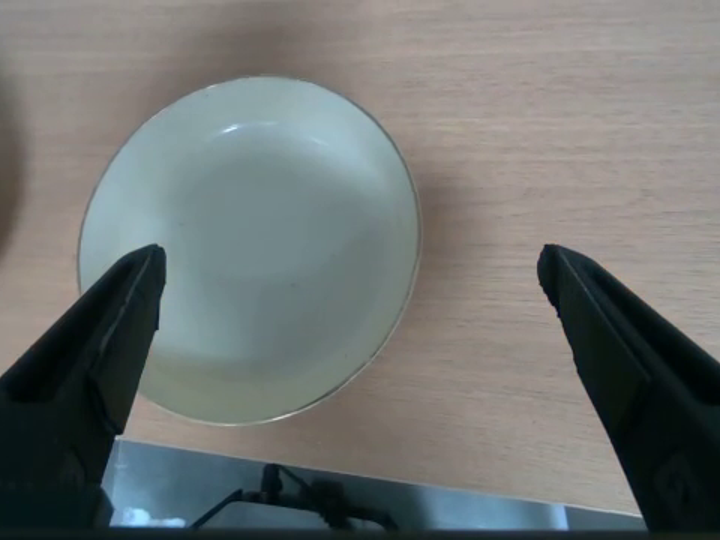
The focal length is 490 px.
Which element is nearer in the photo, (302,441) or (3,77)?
(302,441)

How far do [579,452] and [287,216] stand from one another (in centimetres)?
15.7

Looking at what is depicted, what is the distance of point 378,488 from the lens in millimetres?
196

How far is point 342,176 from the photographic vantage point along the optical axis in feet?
0.784

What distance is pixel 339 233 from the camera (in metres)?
0.230

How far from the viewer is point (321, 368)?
0.686 feet

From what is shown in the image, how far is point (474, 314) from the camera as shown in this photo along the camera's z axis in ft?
0.691

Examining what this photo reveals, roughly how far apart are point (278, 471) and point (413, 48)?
21.7 centimetres

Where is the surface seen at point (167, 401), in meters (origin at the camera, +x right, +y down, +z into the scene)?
(-0.077, 0.053, 0.191)

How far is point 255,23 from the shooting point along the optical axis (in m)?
0.278

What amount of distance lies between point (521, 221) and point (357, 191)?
0.246ft

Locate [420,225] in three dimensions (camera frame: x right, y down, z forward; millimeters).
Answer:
(25, -18, 205)

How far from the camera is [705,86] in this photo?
0.231 m

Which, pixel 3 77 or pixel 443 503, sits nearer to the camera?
pixel 443 503

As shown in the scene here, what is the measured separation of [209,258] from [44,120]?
0.149m

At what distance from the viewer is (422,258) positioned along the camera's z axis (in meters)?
0.221

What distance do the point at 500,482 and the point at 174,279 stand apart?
0.168 metres

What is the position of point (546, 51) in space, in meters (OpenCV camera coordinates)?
(0.091, -0.108, 0.247)

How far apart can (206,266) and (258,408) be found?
2.99 inches

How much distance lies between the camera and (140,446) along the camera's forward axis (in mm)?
210
